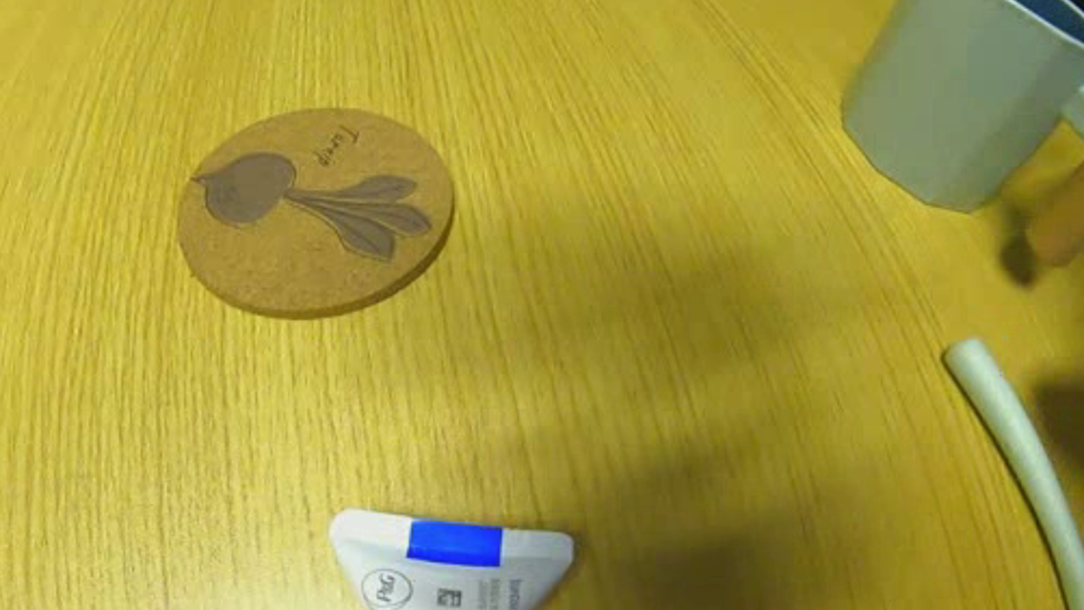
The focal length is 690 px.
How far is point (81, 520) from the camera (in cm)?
15.0
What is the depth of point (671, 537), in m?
0.154
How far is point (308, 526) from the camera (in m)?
0.153
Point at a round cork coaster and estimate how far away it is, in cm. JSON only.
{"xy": [319, 202], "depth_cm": 19.2}
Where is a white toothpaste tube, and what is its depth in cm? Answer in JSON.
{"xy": [453, 580], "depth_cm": 12.6}
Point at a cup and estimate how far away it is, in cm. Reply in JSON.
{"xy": [992, 50], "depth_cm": 14.6}
